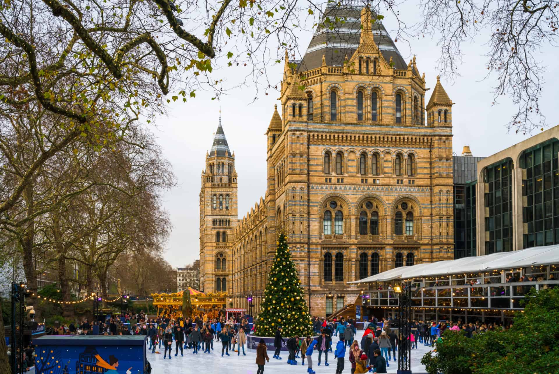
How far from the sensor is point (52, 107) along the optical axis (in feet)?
40.7

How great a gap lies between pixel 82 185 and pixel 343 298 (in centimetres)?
3201

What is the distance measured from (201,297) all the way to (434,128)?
30.3m

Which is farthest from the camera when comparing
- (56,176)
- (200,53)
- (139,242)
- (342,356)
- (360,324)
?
(360,324)

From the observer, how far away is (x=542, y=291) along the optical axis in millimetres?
13734

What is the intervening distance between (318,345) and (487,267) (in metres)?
9.95

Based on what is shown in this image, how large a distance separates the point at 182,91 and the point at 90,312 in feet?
130

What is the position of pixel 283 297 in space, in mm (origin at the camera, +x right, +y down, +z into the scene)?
(196, 5524, 32125)

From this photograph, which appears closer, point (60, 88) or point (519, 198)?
point (60, 88)

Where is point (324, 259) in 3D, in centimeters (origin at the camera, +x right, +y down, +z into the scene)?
(388, 618, 5509)

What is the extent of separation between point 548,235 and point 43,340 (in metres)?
31.6

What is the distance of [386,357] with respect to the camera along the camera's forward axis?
1045 inches

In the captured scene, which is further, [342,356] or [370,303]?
[370,303]

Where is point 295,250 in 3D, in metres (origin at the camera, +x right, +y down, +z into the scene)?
(1.30, 5.26, 53.56)

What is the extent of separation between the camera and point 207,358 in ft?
96.7

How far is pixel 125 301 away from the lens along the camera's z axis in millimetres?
75062

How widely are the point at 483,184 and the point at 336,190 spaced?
504 inches

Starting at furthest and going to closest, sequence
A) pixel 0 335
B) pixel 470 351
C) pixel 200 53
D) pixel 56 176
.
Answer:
1. pixel 56 176
2. pixel 470 351
3. pixel 0 335
4. pixel 200 53

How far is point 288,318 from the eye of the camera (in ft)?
104

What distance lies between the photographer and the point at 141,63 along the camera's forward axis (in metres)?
17.2

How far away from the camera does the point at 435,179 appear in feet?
184

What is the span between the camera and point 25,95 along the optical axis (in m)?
16.2

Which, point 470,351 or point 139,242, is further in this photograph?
point 139,242
